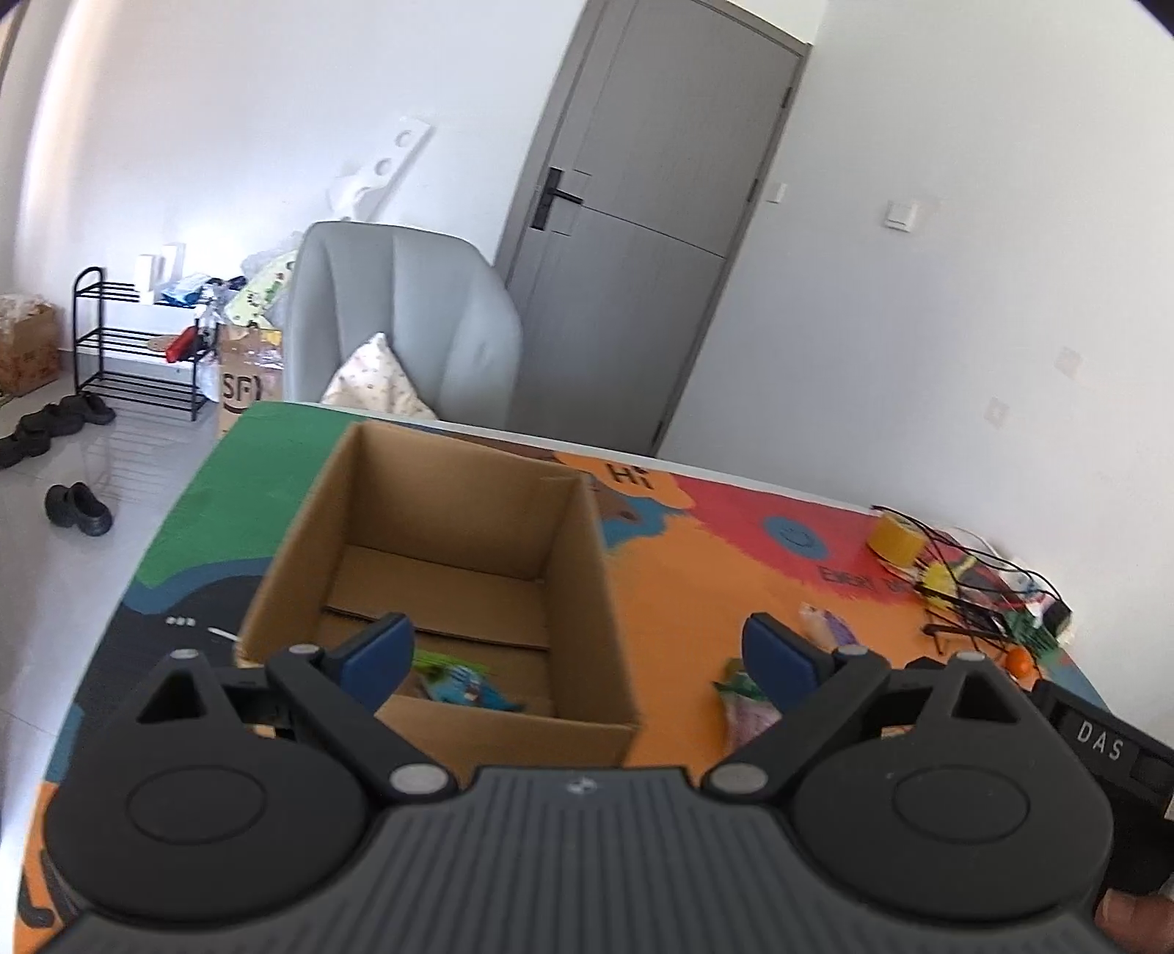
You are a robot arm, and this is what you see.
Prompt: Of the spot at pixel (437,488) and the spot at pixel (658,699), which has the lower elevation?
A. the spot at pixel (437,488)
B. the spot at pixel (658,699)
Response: B

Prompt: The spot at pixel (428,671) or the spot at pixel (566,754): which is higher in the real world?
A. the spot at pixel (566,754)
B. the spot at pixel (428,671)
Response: A

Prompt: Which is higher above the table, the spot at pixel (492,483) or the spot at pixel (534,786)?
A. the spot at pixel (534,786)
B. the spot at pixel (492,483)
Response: A

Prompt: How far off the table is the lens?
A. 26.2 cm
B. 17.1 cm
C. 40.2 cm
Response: A

